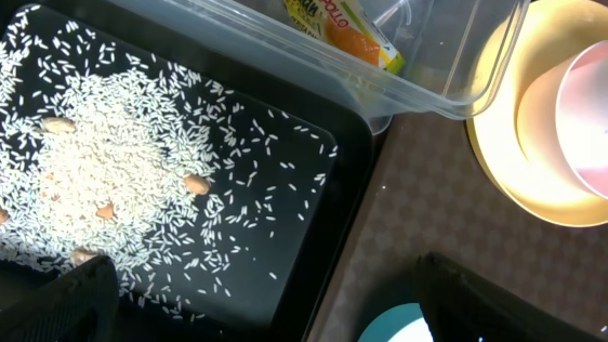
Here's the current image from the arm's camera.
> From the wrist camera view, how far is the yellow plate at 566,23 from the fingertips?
360 millimeters.
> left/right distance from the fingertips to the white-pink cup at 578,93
Right by 250 millimeters.
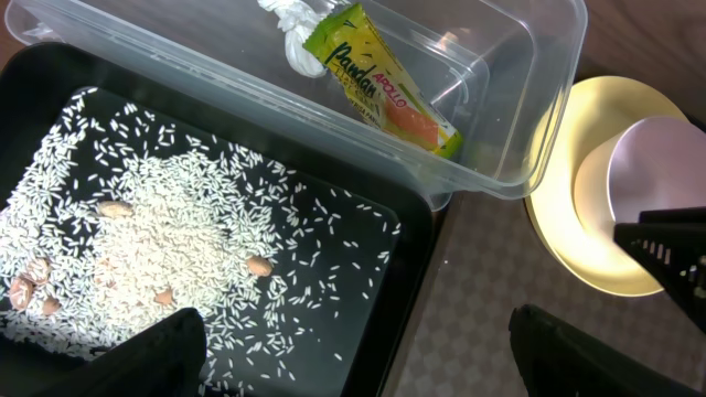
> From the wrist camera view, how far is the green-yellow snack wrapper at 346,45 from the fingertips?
189 millimeters.
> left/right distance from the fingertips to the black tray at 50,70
Left by 187 millimeters.
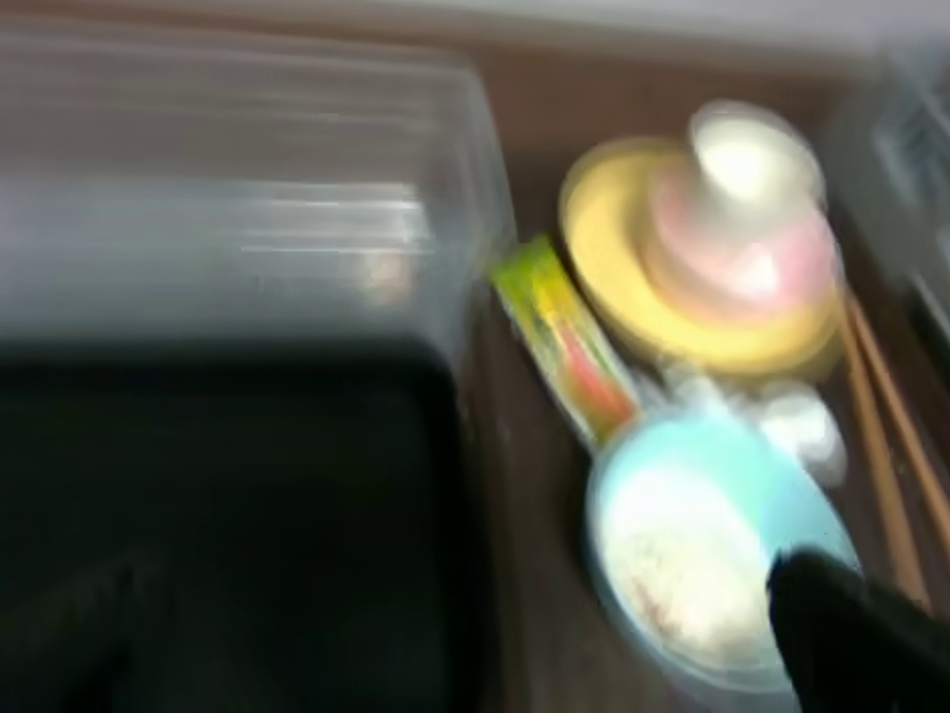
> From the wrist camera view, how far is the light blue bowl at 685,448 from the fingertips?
251 millimeters.
